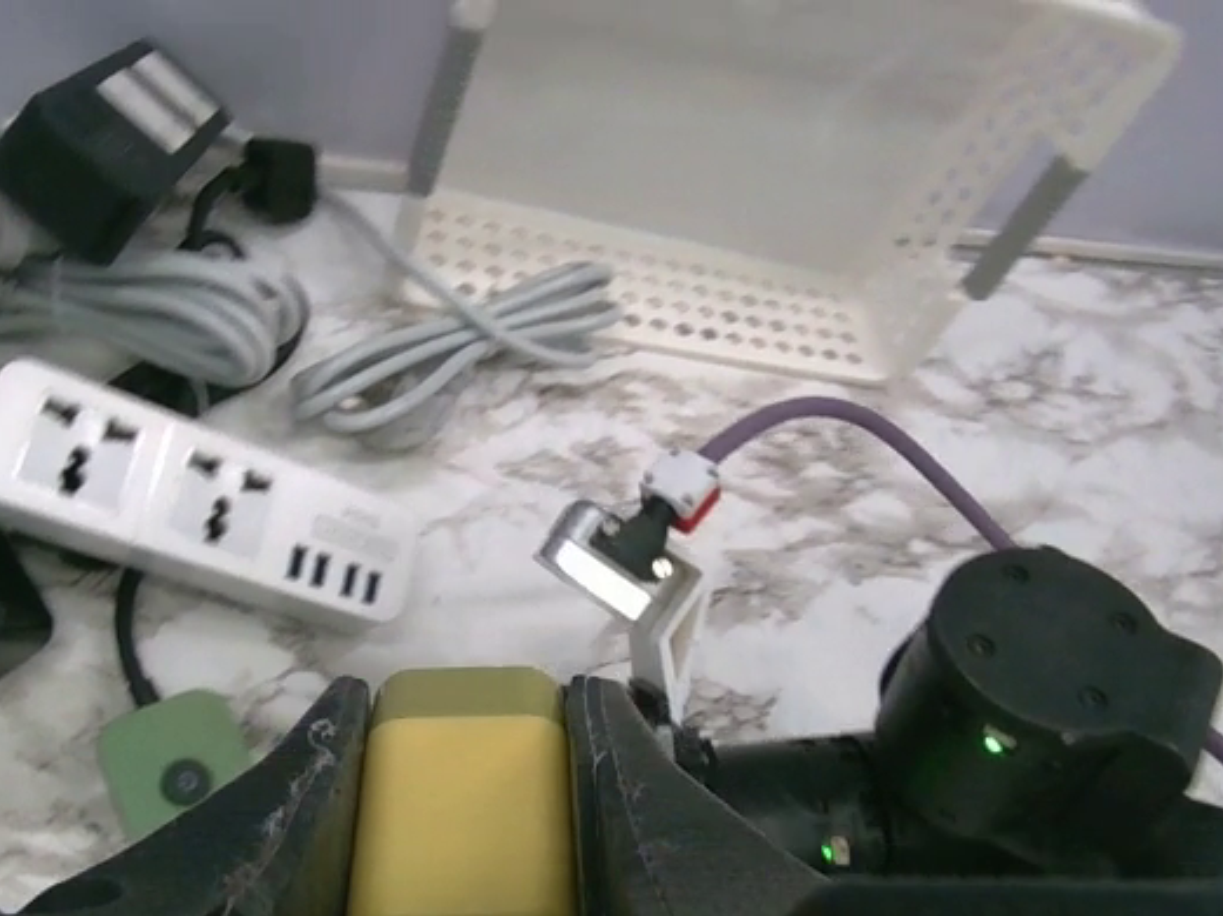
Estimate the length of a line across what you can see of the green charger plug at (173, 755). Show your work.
True size ≈ 4.5 cm
Endpoints: (109, 788), (235, 725)
Apparent size = sqrt((235 - 109)^2 + (788 - 725)^2) = 141 px
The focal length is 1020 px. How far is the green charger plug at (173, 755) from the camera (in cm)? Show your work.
Distance = focal length * true size / apparent size = 1020 * 4.5 / 141 = 32.6 cm
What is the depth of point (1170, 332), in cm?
69.1
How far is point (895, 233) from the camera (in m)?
0.56
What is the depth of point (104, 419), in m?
0.34
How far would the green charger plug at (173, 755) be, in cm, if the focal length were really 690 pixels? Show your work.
Distance = focal length * true size / apparent size = 690 * 4.5 / 141 = 22.0 cm
